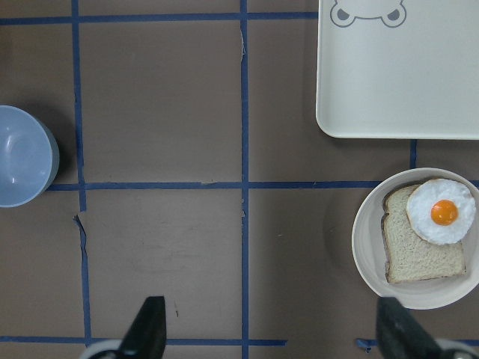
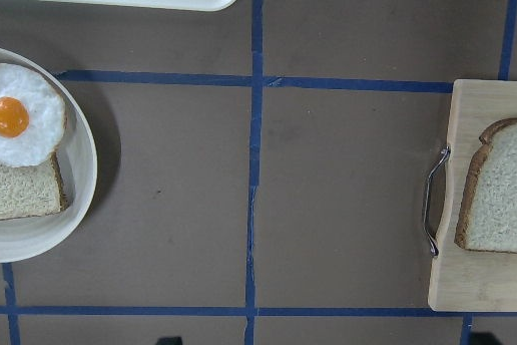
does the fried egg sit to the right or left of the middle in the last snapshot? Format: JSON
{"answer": "left"}
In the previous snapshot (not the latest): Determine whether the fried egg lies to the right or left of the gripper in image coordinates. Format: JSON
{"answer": "right"}
